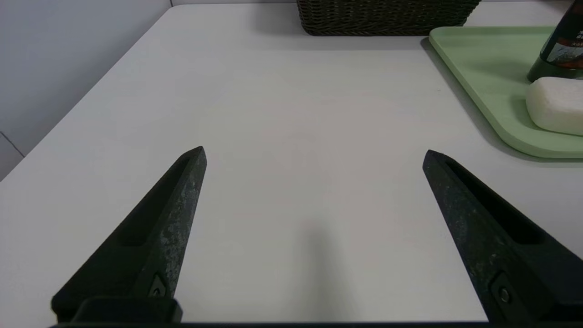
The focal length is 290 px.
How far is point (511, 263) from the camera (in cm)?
7.3
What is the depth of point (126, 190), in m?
0.23
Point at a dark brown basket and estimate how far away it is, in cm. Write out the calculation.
Pixel: (333, 17)
Edges: (300, 17), (466, 17)
Size in the image = 466 - 300 = 166 px
Actual size ≈ 23.3 cm
Depth = focal length * actual size / size in the image = 290 * 23.3 / 166 = 40.7 cm
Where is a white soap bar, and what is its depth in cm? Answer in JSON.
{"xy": [555, 92], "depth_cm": 26.2}
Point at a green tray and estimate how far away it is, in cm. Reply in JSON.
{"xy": [488, 55], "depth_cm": 37.7}
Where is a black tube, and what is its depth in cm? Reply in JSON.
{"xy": [559, 60], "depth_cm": 29.7}
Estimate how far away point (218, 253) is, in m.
0.19
